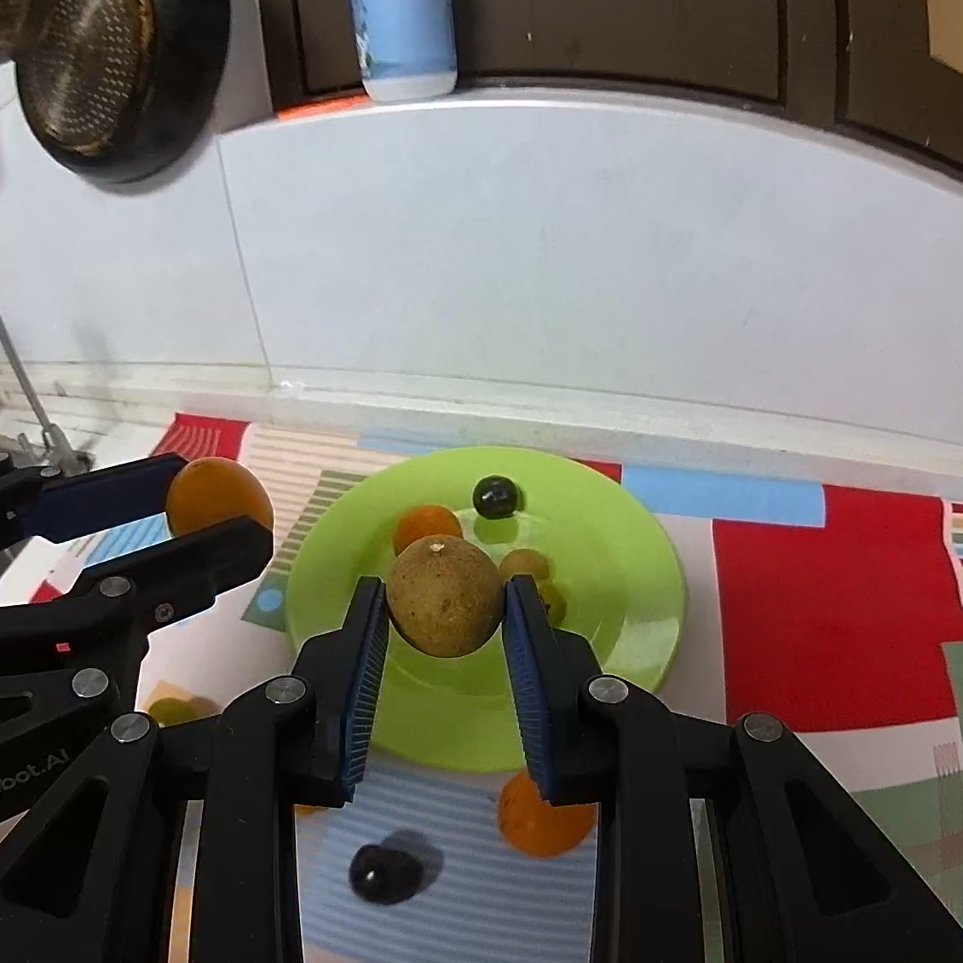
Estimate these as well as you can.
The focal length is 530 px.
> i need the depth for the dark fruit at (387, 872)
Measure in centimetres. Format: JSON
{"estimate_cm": 15.6}
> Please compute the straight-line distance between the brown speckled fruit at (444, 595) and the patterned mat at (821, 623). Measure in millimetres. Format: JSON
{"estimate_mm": 276}
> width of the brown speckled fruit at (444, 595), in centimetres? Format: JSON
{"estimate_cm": 2.6}
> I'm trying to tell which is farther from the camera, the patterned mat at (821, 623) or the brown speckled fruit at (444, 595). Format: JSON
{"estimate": "patterned mat"}
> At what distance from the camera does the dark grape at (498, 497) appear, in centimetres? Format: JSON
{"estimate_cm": 32.0}
